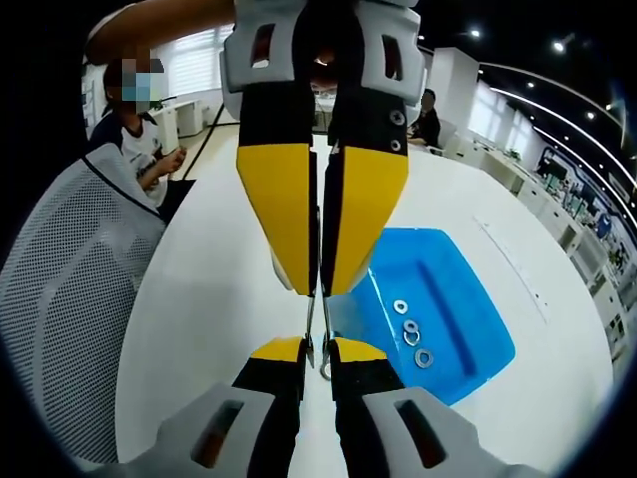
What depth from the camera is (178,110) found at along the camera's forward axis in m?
2.69

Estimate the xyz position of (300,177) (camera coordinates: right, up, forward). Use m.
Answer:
(-0.005, 0.016, 0.055)

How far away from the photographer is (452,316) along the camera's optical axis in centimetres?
18.2

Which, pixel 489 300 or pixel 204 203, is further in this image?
pixel 204 203

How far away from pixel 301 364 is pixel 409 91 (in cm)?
11.2

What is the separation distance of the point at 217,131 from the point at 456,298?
4.42m

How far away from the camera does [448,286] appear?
19.7 cm

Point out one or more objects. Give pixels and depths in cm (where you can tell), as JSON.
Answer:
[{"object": "thin metal tweezers", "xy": [310, 317]}, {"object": "shallow blue plastic container", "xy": [470, 328], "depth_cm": 15.7}]

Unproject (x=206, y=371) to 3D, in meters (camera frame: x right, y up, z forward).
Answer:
(-0.089, -0.104, 0.125)

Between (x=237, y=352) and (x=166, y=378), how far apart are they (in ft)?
0.23

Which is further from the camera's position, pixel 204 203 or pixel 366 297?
pixel 204 203

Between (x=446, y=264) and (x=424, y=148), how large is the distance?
209.5cm

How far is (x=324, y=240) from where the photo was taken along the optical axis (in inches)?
2.64

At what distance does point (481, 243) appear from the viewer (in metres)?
0.30

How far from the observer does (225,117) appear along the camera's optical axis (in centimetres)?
350.1

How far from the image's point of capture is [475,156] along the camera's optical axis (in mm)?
2175

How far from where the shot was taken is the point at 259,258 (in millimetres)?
224

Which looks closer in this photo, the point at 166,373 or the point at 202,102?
the point at 166,373
